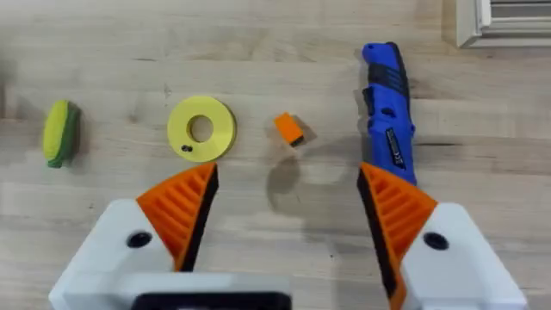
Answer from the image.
Q1. what is distance of the screwdriver @ (389, 129) to the camera
Report lengths in inches. Format: JSON
A1. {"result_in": 14.7}

Q2. Give me the range from the camera to the spot at pixel (384, 140). Report lengths in inches. Format: JSON
A2. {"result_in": 14.9}

Q3. Can you tell how far the spot at pixel (365, 284) is from the camera? Report lengths in inches. Format: JSON
A3. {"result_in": 16.1}

